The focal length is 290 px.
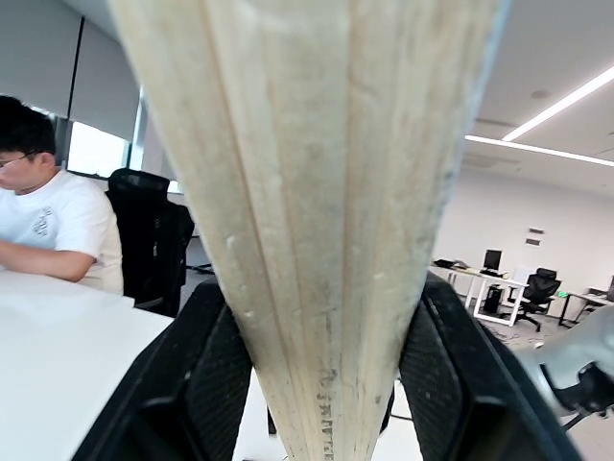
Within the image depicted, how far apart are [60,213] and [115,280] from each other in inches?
11.47

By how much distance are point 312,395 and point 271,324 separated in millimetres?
31

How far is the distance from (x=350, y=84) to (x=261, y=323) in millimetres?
52

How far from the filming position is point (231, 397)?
2.68 inches

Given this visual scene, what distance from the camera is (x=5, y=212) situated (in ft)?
3.066

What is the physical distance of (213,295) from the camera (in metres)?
0.069

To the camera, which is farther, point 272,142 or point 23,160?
point 23,160

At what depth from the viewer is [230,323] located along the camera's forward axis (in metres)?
0.067

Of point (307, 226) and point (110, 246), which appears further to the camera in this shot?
point (110, 246)

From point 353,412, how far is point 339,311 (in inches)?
1.83

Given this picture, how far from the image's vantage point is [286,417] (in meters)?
0.097

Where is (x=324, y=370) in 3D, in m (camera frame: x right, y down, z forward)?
(0.002, 0.031, 0.076)

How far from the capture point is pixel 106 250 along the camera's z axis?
1.035 m

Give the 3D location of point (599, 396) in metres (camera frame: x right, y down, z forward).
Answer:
(0.283, 0.148, 0.287)

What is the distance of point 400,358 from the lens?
0.081m

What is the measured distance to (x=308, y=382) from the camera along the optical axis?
80mm

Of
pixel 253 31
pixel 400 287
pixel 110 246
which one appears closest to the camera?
pixel 253 31

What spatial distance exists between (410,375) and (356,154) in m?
0.057

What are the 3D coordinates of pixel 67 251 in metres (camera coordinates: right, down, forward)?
(-0.752, 0.005, 0.876)

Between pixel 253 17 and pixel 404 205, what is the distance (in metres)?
0.035

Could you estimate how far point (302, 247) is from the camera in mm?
55

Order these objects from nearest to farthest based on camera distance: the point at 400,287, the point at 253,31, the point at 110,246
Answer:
the point at 253,31 → the point at 400,287 → the point at 110,246
